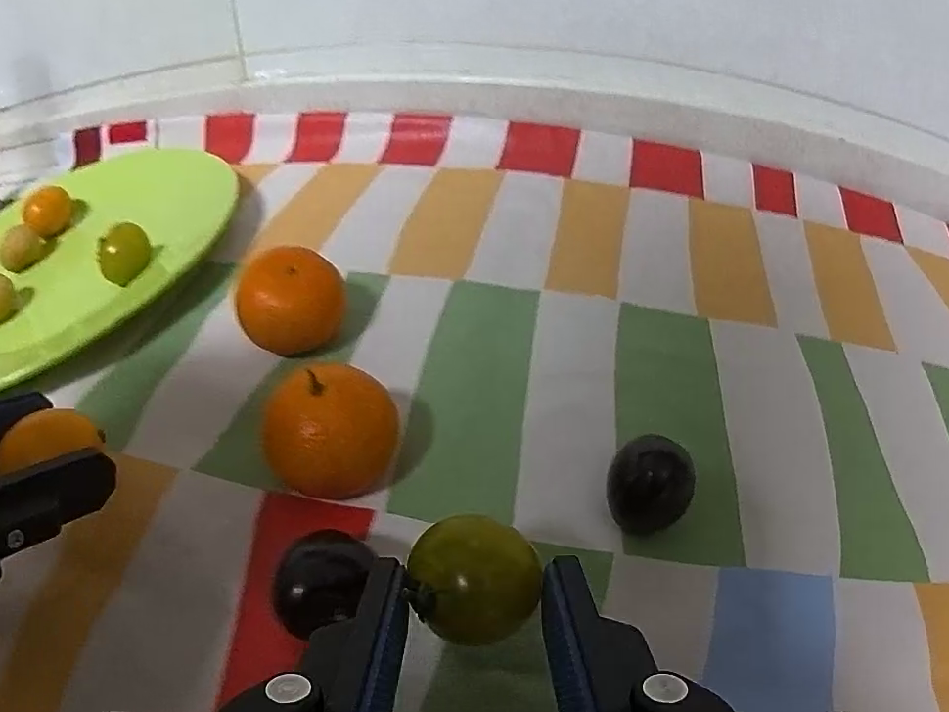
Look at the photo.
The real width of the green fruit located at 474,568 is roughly 2.8 cm.
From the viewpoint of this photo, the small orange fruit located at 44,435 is 14.0 cm away.
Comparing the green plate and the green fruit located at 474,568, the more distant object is the green plate.
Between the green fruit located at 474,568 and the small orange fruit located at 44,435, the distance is 12.7 cm.
